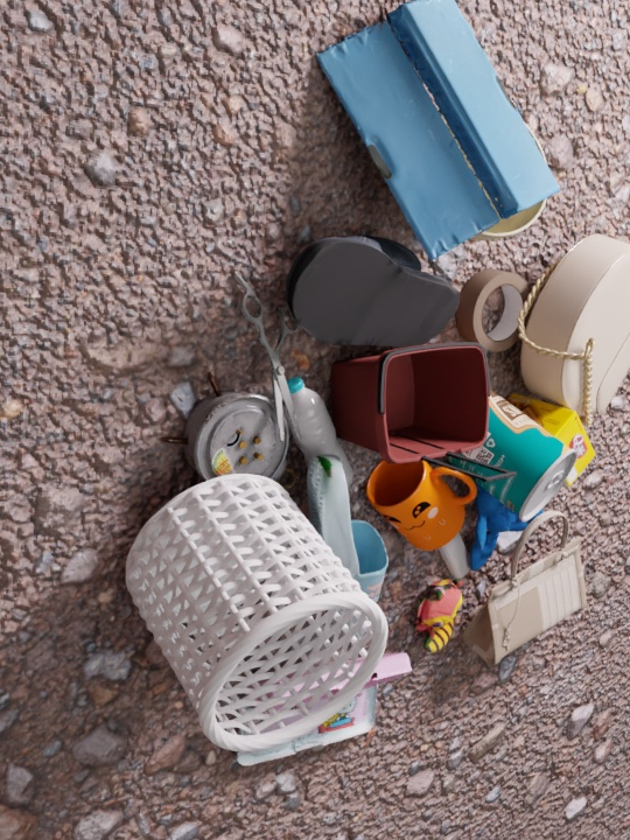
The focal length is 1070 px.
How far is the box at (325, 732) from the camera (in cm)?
123.1
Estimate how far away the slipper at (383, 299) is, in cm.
108.9
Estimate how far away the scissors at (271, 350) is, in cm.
104.6
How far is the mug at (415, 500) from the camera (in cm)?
121.9
